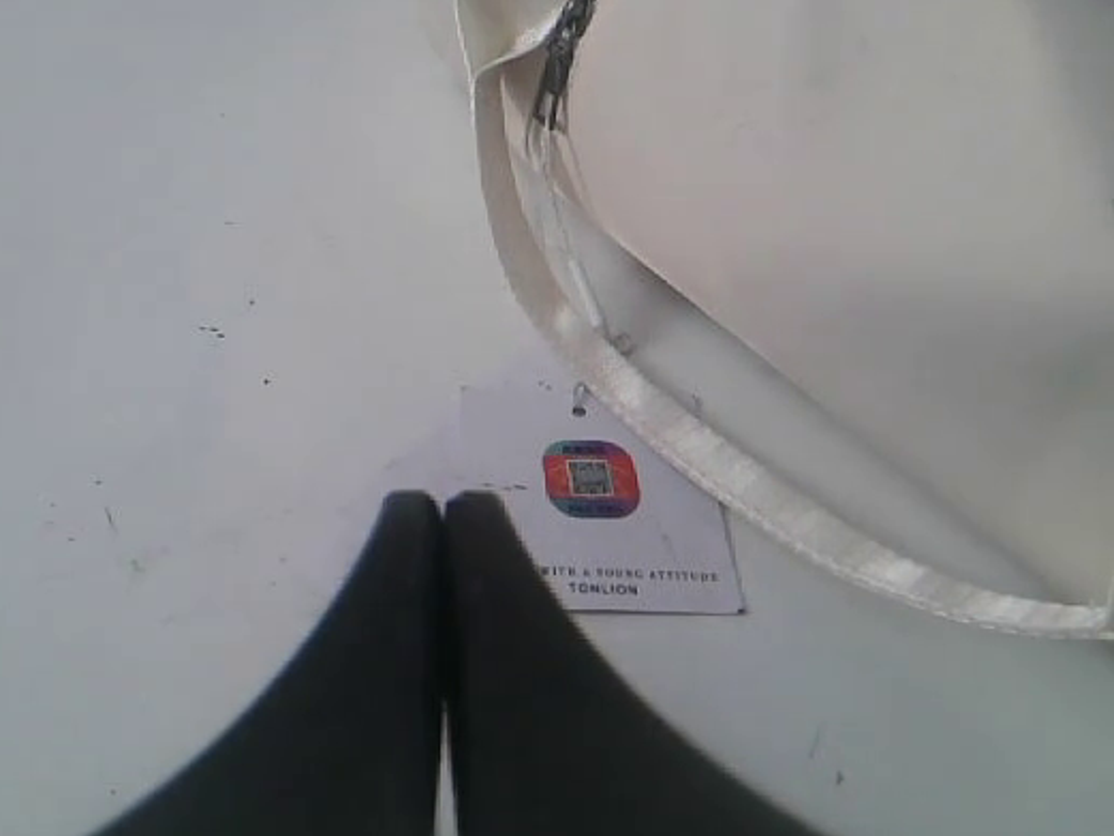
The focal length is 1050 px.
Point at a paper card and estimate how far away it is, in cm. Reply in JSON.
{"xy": [601, 518], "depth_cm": 27.9}
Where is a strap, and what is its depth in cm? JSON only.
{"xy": [770, 484], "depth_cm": 28.2}
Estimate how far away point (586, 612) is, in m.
0.26
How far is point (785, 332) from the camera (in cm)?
27.8
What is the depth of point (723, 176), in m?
0.27
